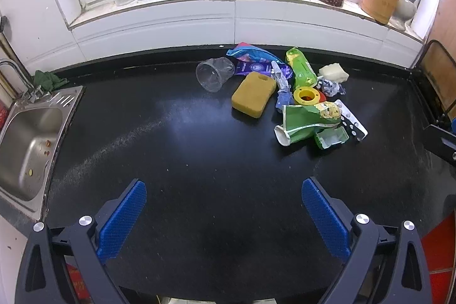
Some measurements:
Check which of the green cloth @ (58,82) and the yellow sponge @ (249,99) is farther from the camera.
The green cloth

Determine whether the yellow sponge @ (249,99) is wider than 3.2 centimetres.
Yep

